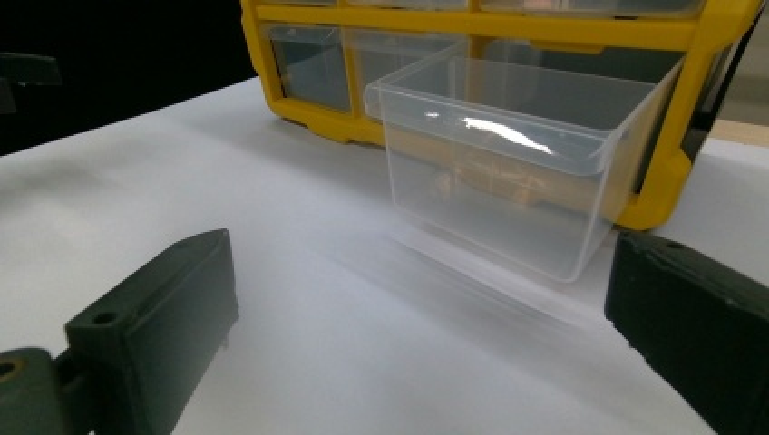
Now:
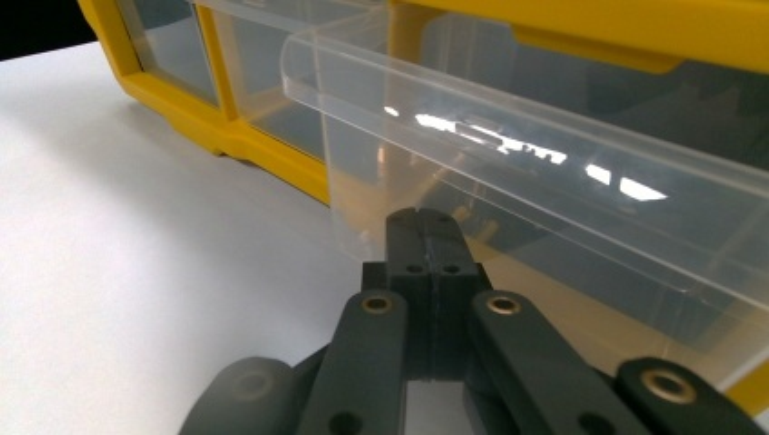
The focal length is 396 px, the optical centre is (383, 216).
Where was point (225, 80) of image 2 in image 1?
[355, 92]
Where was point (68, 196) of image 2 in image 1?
[262, 168]
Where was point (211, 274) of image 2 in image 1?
[363, 197]
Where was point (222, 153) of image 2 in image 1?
[350, 140]
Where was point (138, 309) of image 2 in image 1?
[329, 213]
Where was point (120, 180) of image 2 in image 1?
[289, 159]
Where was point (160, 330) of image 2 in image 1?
[345, 220]
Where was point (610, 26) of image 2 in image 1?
[572, 34]
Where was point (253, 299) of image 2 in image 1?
[391, 206]
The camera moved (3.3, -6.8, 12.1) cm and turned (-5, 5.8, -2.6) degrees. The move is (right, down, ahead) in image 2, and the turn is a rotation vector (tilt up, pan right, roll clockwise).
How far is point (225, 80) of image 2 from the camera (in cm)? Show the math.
In image 1: (355, 92)
Lens distortion: small
Without the rotation = (355, 92) rotated by (5, -5.8, 2.6) degrees = (319, 49)
Parallax in x = 319 - 225 = 94 px
Pixels from centre = 319 - 383 = -64 px
Depth = (focal length * move right - pixels from centre * move ahead) / parallax = (396 * 3.3 - (-64) * 12.1) / 94 = (1306.8 - (-774.4)) / 94 = 2081.2 / 94 = 22.1 cm
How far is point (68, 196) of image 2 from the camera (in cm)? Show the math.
In image 1: (262, 168)
Lens distortion: small
Without the rotation = (262, 168) rotated by (5, -5.8, 2.6) degrees = (218, 123)
Parallax in x = 218 - 68 = 150 px
Pixels from centre = 218 - 383 = -165 px
Depth = (focal length * move right - pixels from centre * move ahead) / parallax = (396 * 3.3 - (-165) * 12.1) / 150 = (1306.8 - (-1996.5)) / 150 = 3303.3 / 150 = 22.0 cm
